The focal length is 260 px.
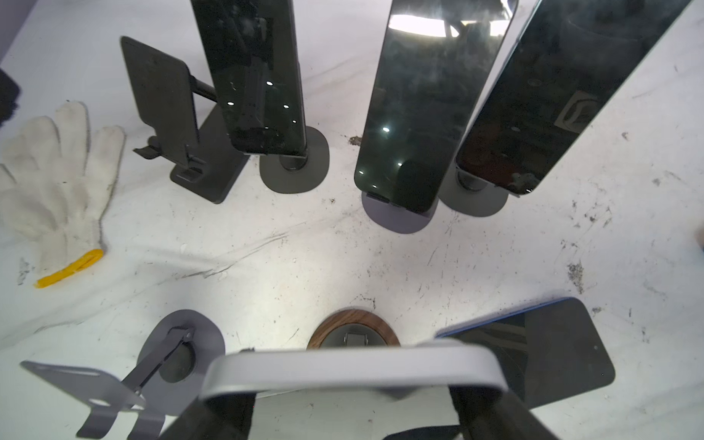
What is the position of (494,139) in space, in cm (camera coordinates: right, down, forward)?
(11.5, -6.1, 20.7)

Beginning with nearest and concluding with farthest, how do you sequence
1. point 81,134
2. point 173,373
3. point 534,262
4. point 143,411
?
point 143,411 → point 173,373 → point 534,262 → point 81,134

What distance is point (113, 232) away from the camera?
0.286 metres

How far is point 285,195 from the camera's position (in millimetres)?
290

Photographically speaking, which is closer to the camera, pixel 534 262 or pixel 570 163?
pixel 534 262

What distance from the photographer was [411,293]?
260 mm

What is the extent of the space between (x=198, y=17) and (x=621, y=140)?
437 millimetres

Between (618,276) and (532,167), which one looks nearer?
(532,167)

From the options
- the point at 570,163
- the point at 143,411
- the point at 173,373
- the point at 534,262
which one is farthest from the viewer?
the point at 570,163

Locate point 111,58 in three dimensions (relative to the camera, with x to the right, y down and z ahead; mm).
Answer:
(-331, -207, 349)

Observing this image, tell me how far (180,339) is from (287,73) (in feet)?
0.786

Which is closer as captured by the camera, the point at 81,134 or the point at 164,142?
the point at 164,142

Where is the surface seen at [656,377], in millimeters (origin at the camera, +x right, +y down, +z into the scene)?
(276, 134, 235)

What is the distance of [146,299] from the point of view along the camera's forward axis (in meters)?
0.267

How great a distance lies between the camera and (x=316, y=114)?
0.315 metres

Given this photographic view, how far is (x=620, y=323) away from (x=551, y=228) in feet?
0.324

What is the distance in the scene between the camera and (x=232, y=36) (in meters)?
0.185

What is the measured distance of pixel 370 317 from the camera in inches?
9.80

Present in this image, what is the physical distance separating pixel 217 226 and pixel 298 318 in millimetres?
130

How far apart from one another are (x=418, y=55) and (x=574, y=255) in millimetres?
248

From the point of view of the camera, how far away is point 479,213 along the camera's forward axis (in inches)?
10.92

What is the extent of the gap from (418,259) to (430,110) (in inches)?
5.56

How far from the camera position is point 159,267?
0.900ft
